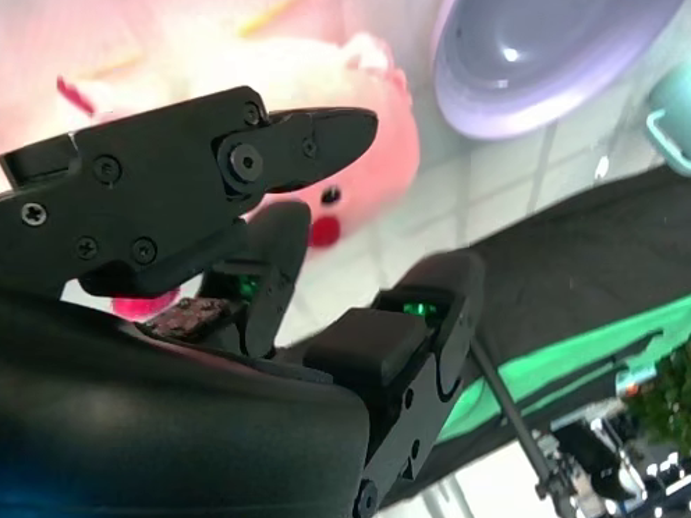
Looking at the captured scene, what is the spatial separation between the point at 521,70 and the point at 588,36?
5.2cm

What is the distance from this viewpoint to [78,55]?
23.9 centimetres

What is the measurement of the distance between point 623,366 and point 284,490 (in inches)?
52.94

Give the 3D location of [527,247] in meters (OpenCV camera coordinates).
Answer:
(0.296, -0.019, 0.878)

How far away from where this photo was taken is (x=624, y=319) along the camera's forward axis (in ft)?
2.800

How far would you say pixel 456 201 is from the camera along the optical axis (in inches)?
19.06

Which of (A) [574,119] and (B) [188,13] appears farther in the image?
(A) [574,119]

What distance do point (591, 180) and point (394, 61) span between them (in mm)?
347

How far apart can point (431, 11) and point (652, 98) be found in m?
0.292

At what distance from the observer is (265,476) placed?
68 millimetres

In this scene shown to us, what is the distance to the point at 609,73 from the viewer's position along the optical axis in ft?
1.247

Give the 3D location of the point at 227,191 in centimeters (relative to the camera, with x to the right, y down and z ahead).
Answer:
(-1.9, -1.1, 9.1)

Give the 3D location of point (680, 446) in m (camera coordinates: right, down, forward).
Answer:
(2.081, 1.165, 3.222)

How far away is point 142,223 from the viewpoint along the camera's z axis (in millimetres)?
79

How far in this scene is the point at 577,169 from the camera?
0.539 meters

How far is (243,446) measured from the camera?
0.065 m

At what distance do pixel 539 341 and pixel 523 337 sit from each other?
0.090 feet

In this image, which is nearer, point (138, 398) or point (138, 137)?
point (138, 398)

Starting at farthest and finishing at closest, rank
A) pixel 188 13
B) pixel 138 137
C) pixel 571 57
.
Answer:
pixel 571 57 > pixel 188 13 > pixel 138 137

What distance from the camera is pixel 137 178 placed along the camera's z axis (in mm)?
78

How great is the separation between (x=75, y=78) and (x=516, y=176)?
0.368 m

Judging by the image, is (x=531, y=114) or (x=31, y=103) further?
(x=531, y=114)

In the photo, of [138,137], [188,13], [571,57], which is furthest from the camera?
[571,57]
